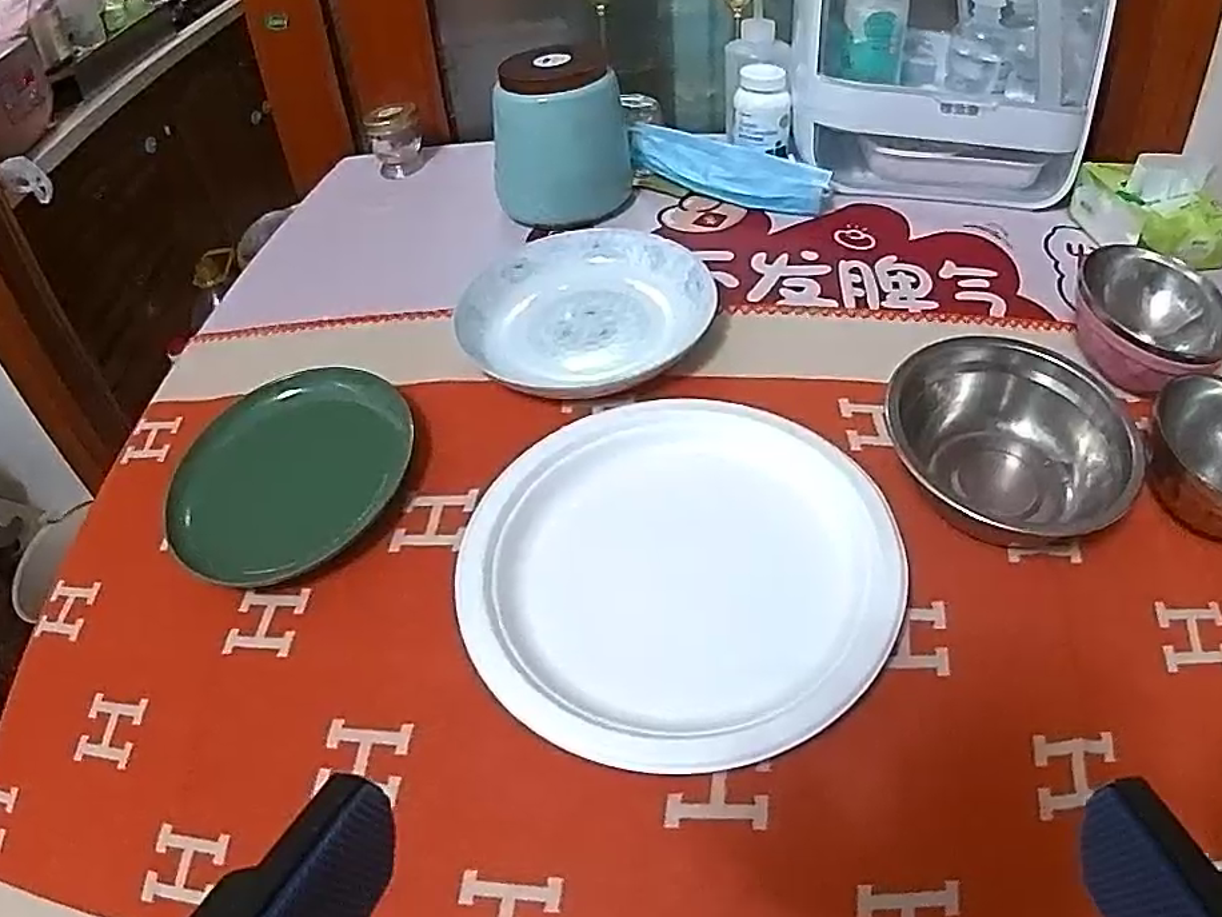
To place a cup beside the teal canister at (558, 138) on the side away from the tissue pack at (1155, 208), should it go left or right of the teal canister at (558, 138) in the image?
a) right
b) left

b

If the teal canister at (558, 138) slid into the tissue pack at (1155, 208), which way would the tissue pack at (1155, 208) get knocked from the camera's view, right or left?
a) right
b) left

a

